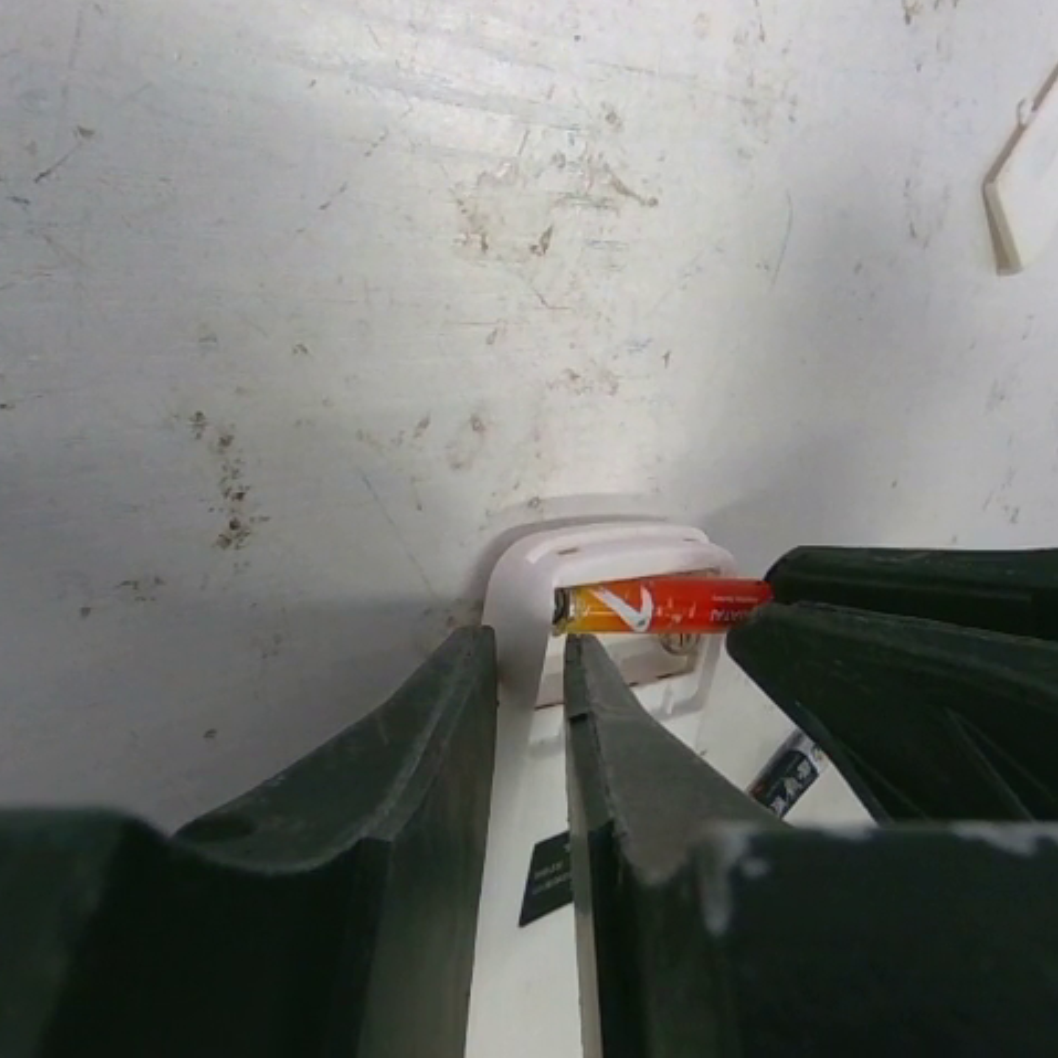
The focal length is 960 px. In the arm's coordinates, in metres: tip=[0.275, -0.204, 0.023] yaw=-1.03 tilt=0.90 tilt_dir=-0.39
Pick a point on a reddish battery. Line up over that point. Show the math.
Reddish battery: pixel (661, 604)
Going straight down, the gripper lands at: (465, 614)
Error right in the picture ~ 0.028 m
Error up in the picture ~ 0.000 m
Picture right, in the arm's axes = (cos(yaw), sin(yaw)) = (cos(-1.03), sin(-1.03)) = (0.515, -0.857)
Picture up, in the arm's axes = (-sin(yaw), cos(yaw)) = (0.857, 0.515)
Move = error right * picture right + error up * picture up = 0.028 * (0.515, -0.857) + 0.000 * (0.857, 0.515) = (0.014, -0.024) m
Goal = tip + move = (0.275, -0.204) + (0.014, -0.024) = (0.289, -0.228) m
Length of the move = sqrt(0.014**2 + (-0.024)**2) = 0.028 m
Lined up before moving (within 0.02 m)? 0.028 >= 0.02, so no
